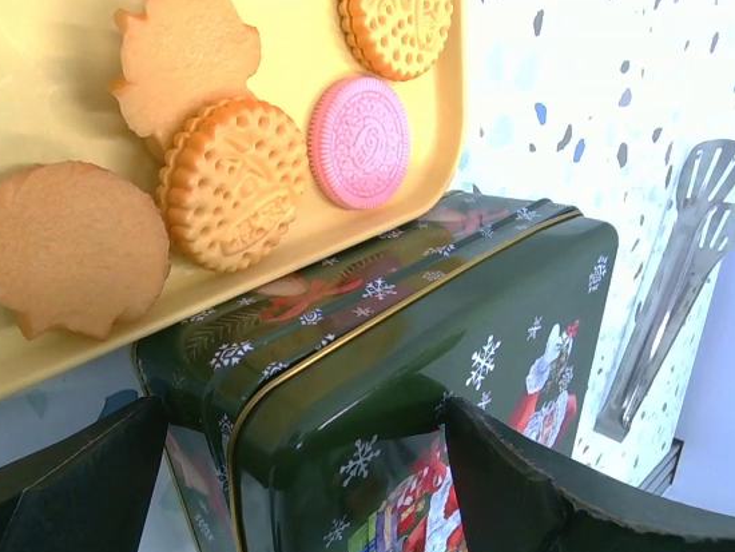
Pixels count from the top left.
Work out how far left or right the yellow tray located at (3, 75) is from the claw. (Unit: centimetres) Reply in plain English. Best guess: 6.2cm left.
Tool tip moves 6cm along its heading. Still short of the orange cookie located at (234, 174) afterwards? no
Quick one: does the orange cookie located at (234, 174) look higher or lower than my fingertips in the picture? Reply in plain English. The orange cookie located at (234, 174) is higher in the picture.
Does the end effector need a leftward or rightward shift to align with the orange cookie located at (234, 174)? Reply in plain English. That's left.
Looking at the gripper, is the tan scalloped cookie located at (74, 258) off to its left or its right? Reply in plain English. The answer is left.
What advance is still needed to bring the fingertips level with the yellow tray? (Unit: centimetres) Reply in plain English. Something like 3.2cm.
